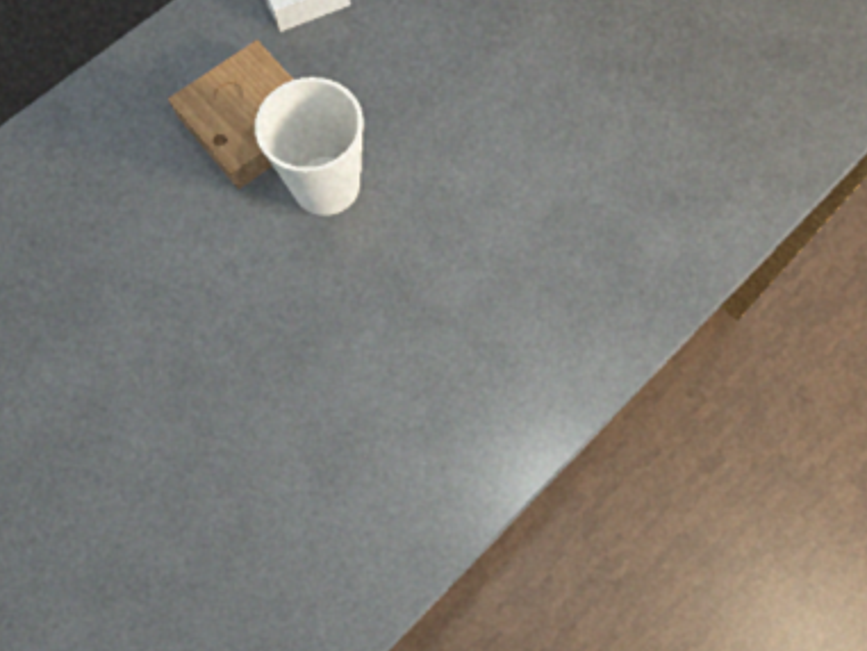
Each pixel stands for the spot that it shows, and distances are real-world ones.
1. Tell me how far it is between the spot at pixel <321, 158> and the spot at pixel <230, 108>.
9 cm
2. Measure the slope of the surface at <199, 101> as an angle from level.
0°
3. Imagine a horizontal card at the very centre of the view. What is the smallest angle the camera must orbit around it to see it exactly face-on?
18°
